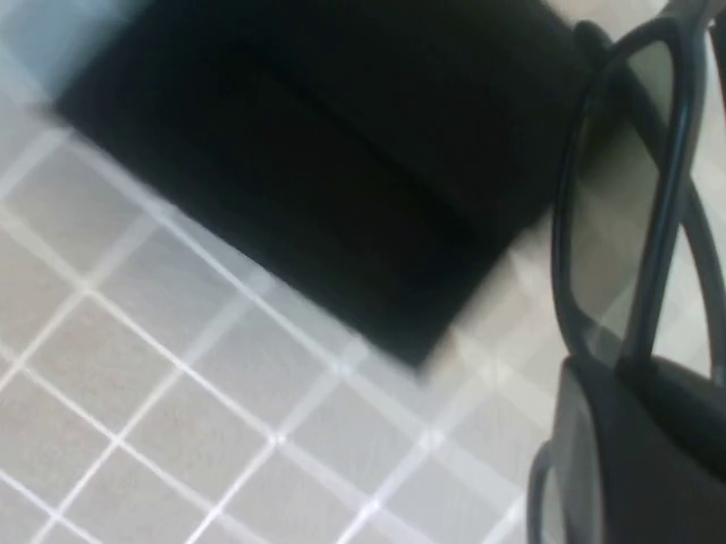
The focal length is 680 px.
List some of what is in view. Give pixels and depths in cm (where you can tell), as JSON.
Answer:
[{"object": "glasses", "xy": [618, 227]}, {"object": "case", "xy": [342, 149], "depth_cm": 25.1}]

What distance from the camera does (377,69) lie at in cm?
24.7

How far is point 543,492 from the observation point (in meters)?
0.280

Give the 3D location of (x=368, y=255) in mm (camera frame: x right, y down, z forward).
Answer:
(6, -9, 255)

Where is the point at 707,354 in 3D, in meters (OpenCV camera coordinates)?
(0.145, 0.031, 0.282)

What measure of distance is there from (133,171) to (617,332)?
19.9 centimetres

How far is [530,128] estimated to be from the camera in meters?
0.252

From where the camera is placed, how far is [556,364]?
0.911 feet

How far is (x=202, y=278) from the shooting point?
266 mm

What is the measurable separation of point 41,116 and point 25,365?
0.095 metres

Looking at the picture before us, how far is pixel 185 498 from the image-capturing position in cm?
27.3

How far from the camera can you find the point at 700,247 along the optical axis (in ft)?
0.910

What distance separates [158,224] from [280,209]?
1.93 inches

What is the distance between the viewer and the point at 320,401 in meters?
0.273

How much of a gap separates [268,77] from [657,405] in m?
0.191
